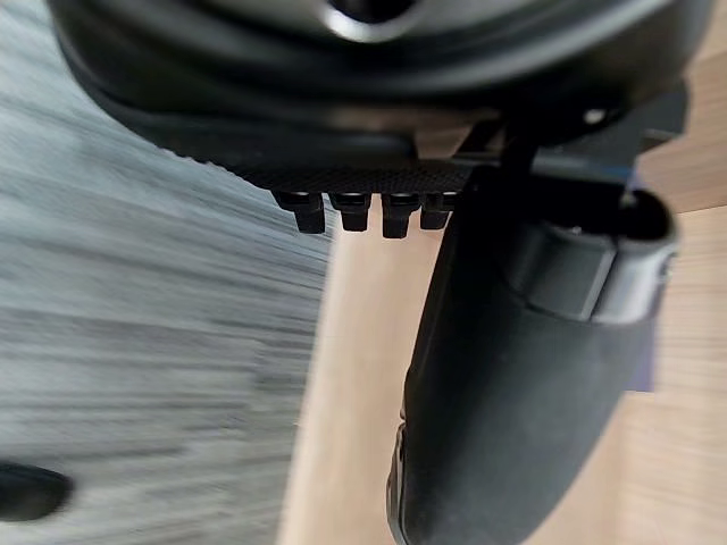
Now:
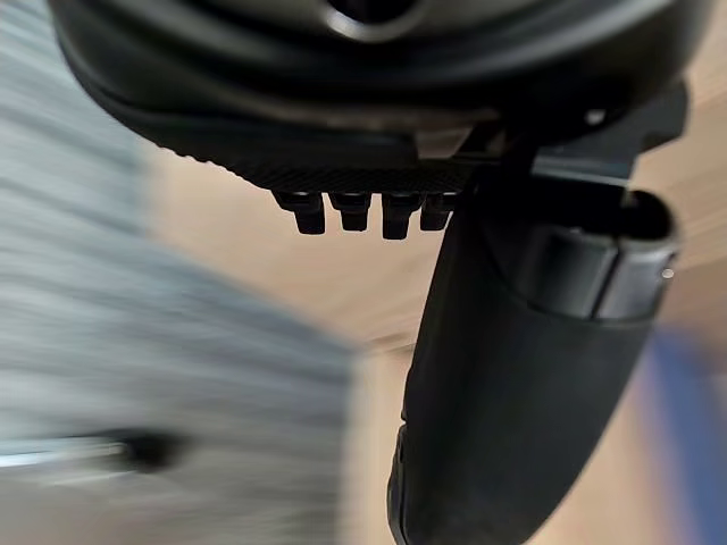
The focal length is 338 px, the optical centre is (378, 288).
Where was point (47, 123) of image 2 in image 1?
out of view
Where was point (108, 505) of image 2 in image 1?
[49, 328]
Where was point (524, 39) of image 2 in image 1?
on the gripper
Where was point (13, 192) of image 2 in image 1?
out of view
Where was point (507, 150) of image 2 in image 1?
on the gripper
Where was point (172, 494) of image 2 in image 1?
[118, 322]
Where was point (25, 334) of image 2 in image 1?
out of view
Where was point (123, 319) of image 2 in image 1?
[36, 138]
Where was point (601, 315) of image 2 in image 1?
on the gripper
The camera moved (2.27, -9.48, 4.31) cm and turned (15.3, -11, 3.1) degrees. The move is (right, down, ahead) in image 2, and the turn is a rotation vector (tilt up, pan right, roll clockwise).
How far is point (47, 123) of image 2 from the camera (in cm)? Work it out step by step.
Match in image 1: out of view, so can't triangulate
Estimated depth ≈ 57.5 cm
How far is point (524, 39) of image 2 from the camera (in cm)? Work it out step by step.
Match in image 1: it moves with the camera, so can't triangulate
Estimated depth ≈ 3.8 cm
